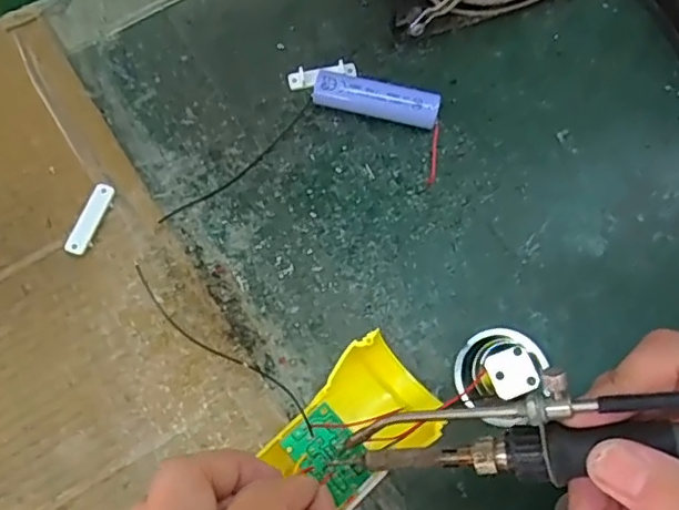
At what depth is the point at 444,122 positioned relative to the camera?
33.1 cm

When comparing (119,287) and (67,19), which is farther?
(67,19)

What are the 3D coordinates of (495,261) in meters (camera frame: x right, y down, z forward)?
(0.077, 0.003, 0.313)

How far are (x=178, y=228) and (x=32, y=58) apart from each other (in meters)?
0.12

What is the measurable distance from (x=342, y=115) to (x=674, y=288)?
18.5 cm

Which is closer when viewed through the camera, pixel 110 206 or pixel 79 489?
pixel 79 489

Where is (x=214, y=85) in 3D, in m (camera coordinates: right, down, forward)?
(-0.066, -0.089, 0.334)

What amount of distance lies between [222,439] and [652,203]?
239 millimetres

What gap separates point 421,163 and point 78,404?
7.81 inches

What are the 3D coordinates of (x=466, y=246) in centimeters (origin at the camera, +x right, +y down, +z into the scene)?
(6.3, -0.4, 31.5)

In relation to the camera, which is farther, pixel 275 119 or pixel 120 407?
pixel 275 119

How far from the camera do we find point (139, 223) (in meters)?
0.31

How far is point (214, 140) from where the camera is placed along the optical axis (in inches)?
12.84

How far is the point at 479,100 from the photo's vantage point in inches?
13.12

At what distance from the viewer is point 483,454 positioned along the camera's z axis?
22.3 centimetres

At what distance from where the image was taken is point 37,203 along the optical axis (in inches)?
12.06

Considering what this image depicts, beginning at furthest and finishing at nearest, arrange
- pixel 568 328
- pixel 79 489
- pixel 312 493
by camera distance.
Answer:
pixel 568 328, pixel 79 489, pixel 312 493

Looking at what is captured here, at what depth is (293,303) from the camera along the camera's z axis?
0.30 metres

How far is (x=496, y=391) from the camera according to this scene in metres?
0.27

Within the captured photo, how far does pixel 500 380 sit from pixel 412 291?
62 millimetres

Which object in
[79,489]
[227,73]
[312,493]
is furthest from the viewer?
[227,73]

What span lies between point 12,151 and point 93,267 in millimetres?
75

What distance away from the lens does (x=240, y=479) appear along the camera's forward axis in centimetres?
22.7
